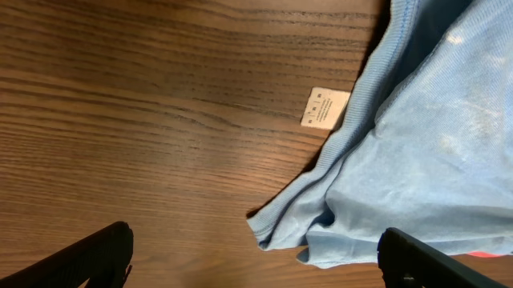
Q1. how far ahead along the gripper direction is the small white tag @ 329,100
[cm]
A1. 8.1

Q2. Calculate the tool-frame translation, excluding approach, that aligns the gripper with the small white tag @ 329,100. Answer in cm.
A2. right by 4.4; up by 2.7

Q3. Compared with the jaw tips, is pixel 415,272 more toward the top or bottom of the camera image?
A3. bottom

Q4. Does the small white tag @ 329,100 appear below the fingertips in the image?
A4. no

